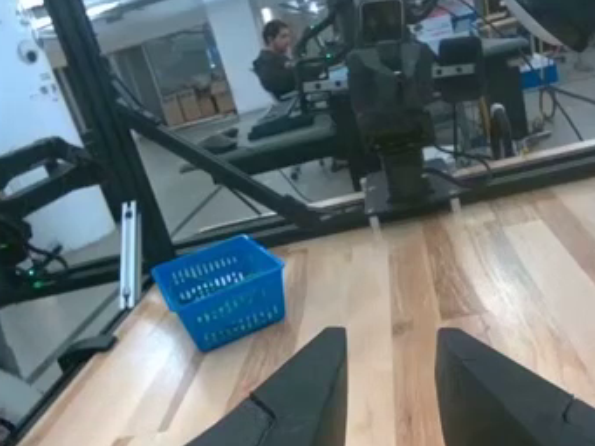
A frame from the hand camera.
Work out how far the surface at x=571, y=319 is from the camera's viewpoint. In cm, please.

The camera is separated from the surface at x=571, y=319 by 42.0 cm.

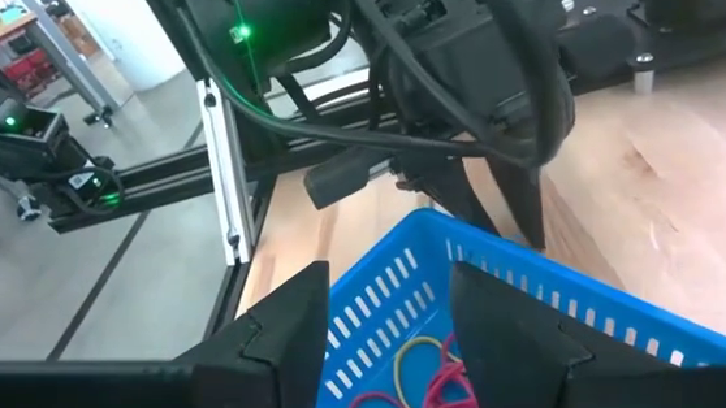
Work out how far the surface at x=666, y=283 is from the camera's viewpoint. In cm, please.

The camera is separated from the surface at x=666, y=283 by 20.6 cm.

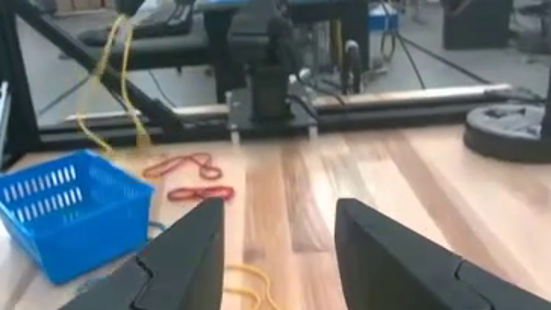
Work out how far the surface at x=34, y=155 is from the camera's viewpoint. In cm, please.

The camera is separated from the surface at x=34, y=155 by 68.0 cm.

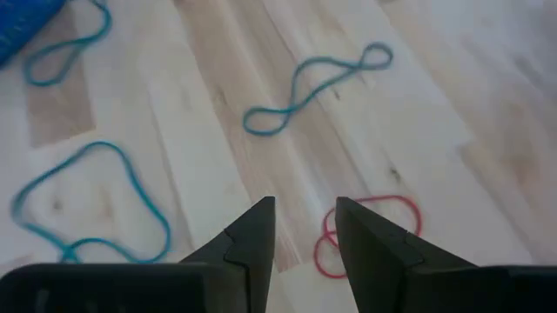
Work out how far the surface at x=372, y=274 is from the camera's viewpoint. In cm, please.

The camera is separated from the surface at x=372, y=274 by 7.4 cm.

